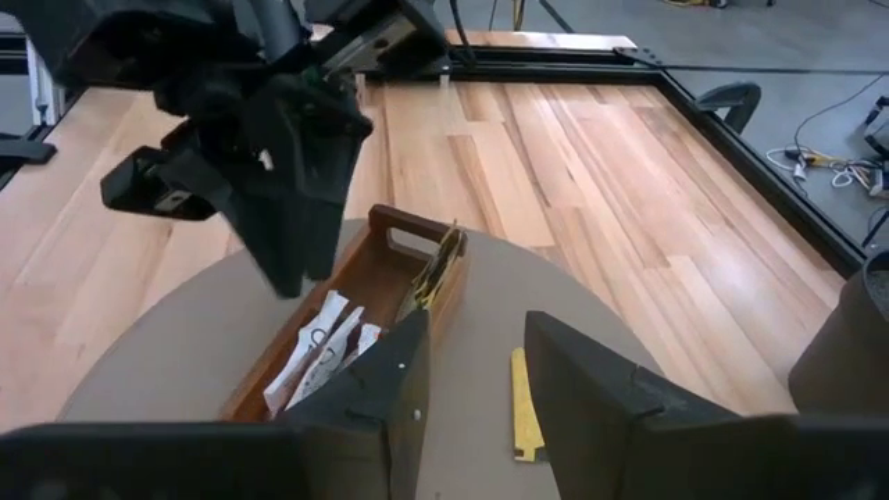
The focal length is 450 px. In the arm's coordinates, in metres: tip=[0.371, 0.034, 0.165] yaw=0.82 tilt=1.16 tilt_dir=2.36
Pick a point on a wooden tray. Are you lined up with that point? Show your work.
Wooden tray: pixel (378, 268)
Going straight down, the gripper lands: below the image
Offset right in the image ≈ -0.045 m
Offset up in the image ≈ 0.157 m
Image right, in the arm's axes = (cos(yaw), sin(yaw)) = (cos(0.82), sin(0.82)) = (0.682, 0.731)
Image up, in the arm's axes = (-sin(yaw), cos(yaw)) = (-0.731, 0.682)
Move = offset right × image right + offset up × image up = -0.045 × (0.682, 0.731) + 0.157 × (-0.731, 0.682) = (-0.145, 0.074) m
Goal = tip + move = (0.371, 0.034) + (-0.145, 0.074) = (0.226, 0.108) m
Length of the move = √((-0.145)² + 0.074²) = 0.163 m
Lined up (within 0.02 m)? 0.163 ≥ 0.02, so no
